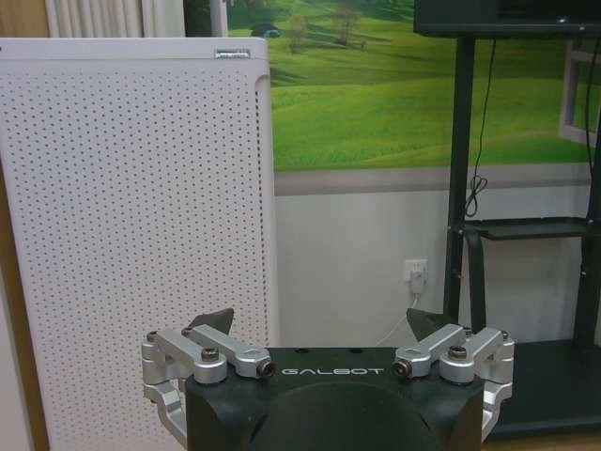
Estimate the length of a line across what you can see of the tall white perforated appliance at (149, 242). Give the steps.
Physical size ~ 55.0 cm
Edge pixels: (16, 246), (275, 240)
Size in the image = sqrt((275 - 16)**2 + (246 - 240)**2) = 259 px
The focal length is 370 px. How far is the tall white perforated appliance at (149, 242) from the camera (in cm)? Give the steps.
Depth = focal length * physical size / size in the image = 370 * 55.0 / 259 = 78.6 cm
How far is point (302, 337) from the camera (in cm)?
143.3
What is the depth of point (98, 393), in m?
0.85
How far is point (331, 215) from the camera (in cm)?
134.4
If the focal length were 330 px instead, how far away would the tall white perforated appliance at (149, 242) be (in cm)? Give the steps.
Depth = focal length * physical size / size in the image = 330 * 55.0 / 259 = 70.1 cm
